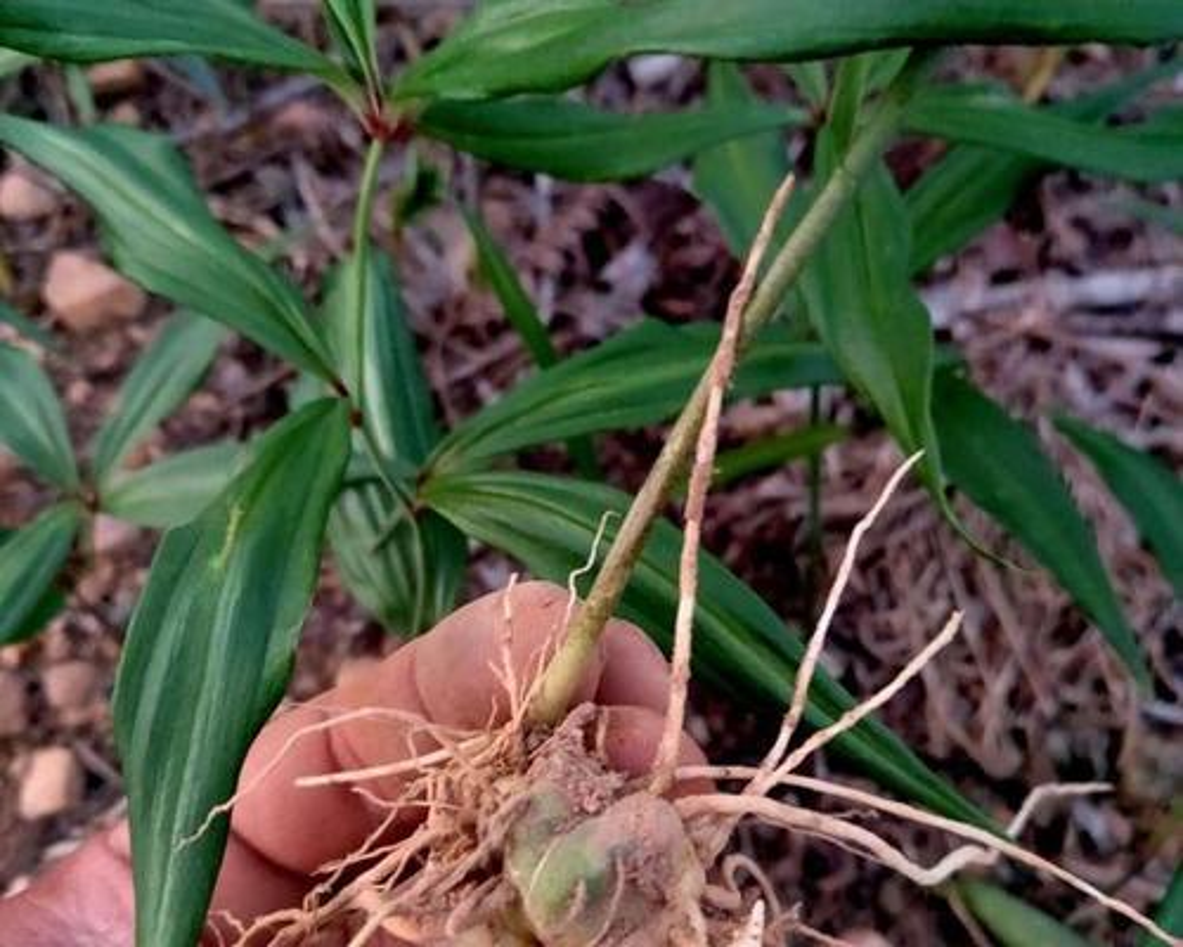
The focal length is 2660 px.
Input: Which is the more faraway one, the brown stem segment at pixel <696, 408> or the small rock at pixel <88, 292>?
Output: small rock
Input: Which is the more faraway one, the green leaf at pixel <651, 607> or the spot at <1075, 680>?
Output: spot at <1075, 680>
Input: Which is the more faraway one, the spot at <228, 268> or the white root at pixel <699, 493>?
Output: spot at <228, 268>
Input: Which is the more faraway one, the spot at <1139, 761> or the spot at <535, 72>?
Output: spot at <1139, 761>
